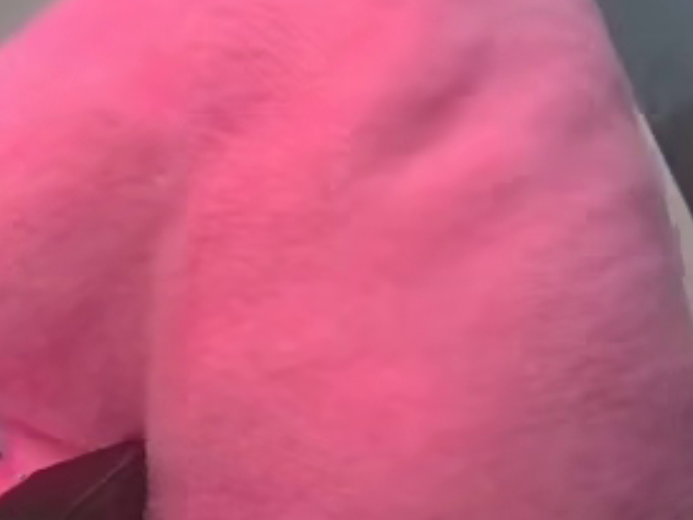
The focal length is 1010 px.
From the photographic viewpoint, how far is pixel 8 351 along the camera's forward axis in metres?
0.096

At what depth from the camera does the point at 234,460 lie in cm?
8.3

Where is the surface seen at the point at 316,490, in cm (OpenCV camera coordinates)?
(-0.2, 1.9, 7.9)

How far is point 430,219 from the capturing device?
0.084 metres

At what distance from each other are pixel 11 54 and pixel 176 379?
0.039 metres

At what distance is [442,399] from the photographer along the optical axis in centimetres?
7.9

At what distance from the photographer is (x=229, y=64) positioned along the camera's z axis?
0.304 feet

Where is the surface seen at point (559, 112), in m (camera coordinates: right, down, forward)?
(0.018, -0.013, 0.089)

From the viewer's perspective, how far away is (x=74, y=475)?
0.082 m

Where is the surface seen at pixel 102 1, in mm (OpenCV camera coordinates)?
(-24, -25, 102)

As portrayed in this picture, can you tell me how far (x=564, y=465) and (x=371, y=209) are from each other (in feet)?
0.087

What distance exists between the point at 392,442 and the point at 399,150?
0.025 m

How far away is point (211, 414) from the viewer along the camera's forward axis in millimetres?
85

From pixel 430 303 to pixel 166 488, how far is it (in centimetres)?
2.8

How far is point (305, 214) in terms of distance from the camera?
0.088 m

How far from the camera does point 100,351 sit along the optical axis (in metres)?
0.095
